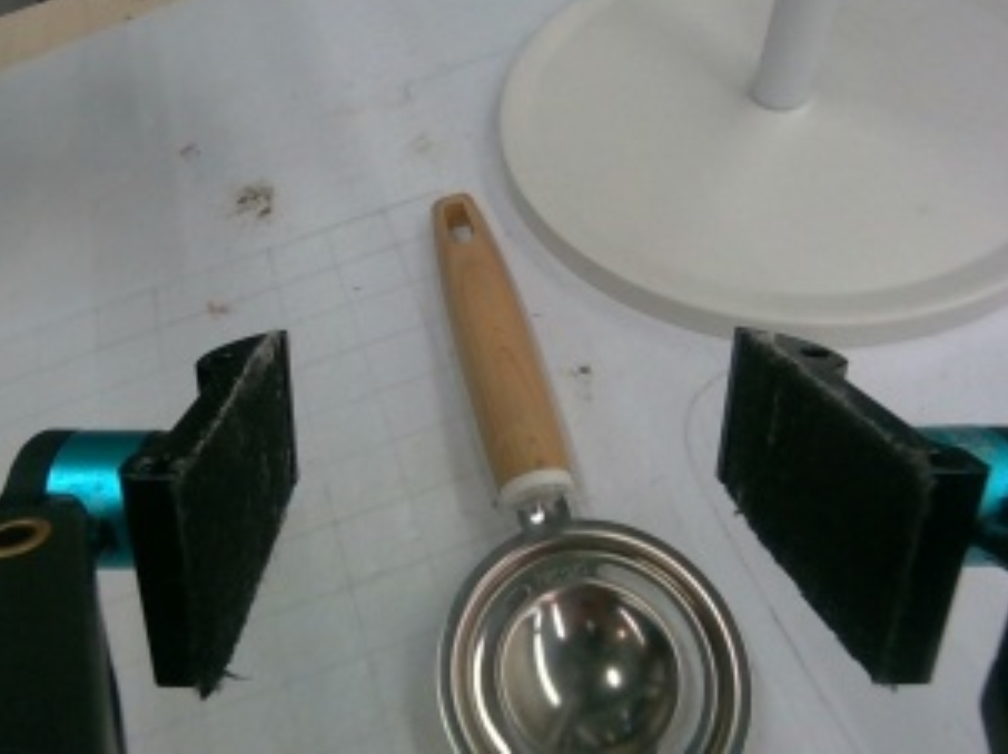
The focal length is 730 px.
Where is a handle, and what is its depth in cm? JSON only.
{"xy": [525, 445], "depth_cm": 20.0}
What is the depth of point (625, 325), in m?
0.24
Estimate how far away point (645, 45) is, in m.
0.30
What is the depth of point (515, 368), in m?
0.22
